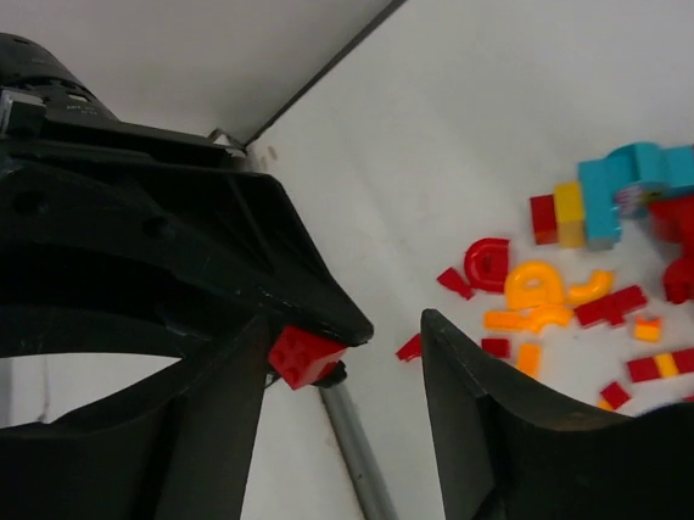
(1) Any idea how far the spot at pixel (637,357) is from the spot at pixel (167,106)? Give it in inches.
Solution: That's roughly 25.7 inches.
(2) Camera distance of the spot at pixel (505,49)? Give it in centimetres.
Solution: Somewhere near 50.1 centimetres.
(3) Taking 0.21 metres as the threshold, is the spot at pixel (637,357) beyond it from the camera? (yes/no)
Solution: Yes.
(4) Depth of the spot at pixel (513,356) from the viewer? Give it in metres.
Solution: Roughly 0.406 metres from the viewpoint.
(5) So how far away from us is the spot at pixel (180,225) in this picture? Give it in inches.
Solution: The spot at pixel (180,225) sits about 5.8 inches away.
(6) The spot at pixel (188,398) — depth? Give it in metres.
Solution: About 0.083 metres.
